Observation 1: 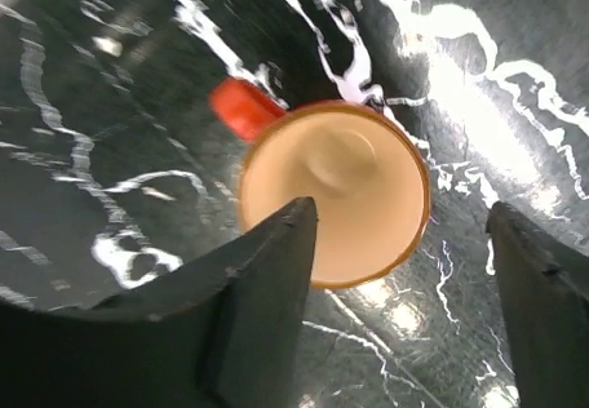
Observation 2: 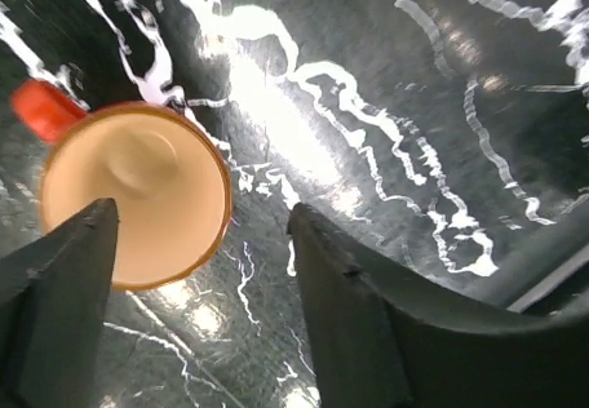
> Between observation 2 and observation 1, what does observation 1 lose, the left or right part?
right
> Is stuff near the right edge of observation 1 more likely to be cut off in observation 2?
no
